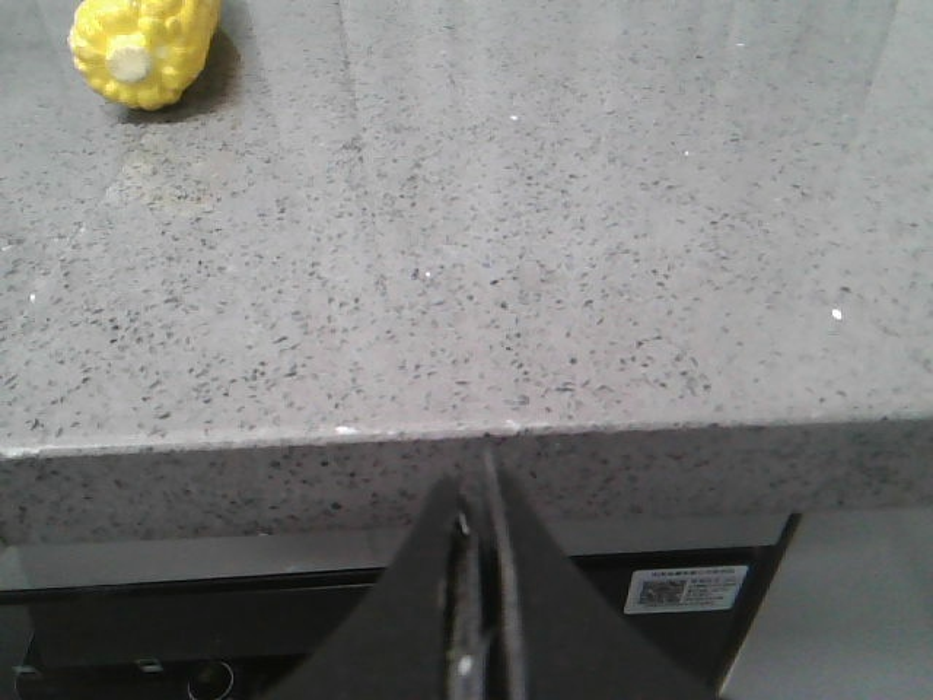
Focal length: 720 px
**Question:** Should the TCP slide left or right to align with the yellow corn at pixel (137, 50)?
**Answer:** left

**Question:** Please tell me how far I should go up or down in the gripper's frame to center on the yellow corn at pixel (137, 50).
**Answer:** up: 2.9 in

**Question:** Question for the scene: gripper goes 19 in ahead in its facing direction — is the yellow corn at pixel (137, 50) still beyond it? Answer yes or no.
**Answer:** no

